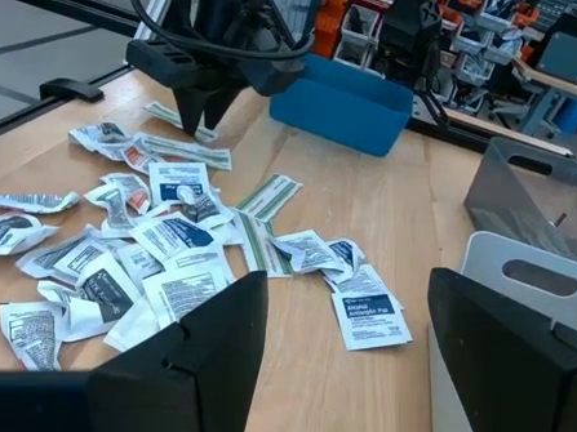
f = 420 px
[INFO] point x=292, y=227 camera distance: 15.1 in
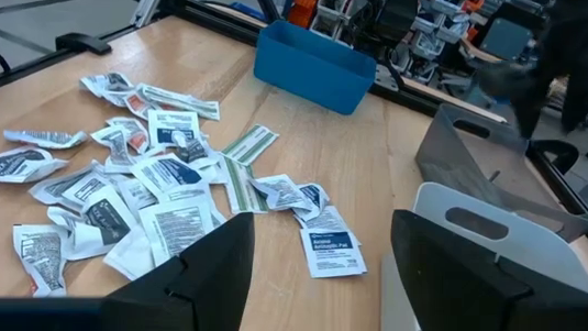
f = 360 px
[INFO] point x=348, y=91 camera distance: 20.9 in
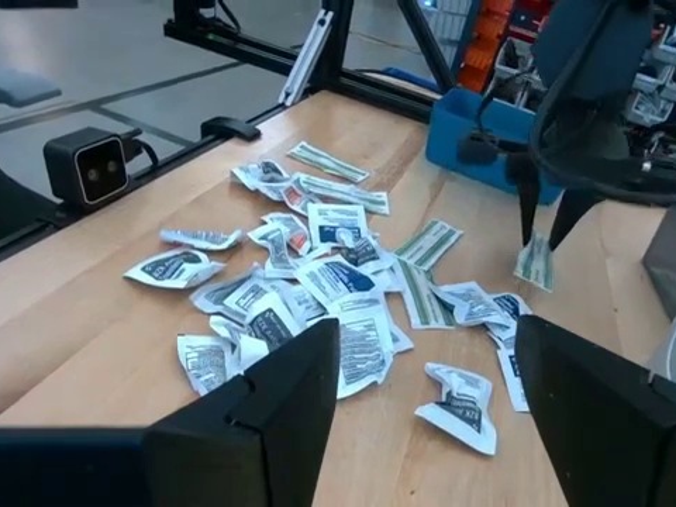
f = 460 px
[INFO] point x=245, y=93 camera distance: 113.7 in
